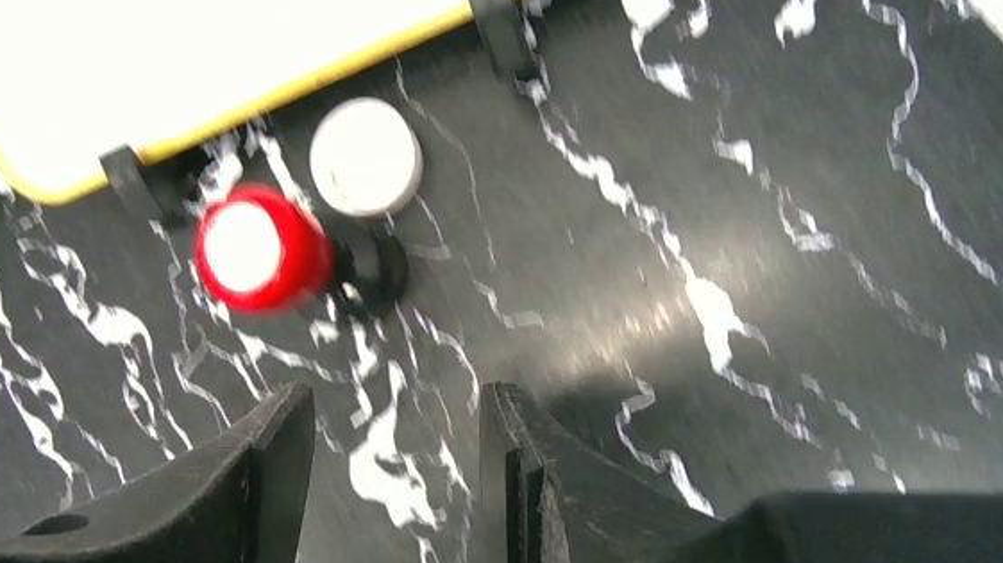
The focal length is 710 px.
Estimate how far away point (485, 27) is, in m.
0.220
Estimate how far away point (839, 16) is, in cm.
21.7
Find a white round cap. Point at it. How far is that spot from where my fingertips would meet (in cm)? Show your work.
Where the fingertips would meet: at (395, 395), depth ≈ 14.9 cm
White round cap: at (363, 149), depth ≈ 25.6 cm
Ahead = object depth - fingertip depth = 25.6 - 14.9 = 10.7 cm
Right of the fingertips ≈ -1.7 cm
Down from the fingertips ≈ -7.7 cm
Total distance = √(ahead² + right² + down²) = √(10.7² + (-1.7)² + (-7.7)²) = 13.3 cm
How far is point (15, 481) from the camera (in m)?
0.315
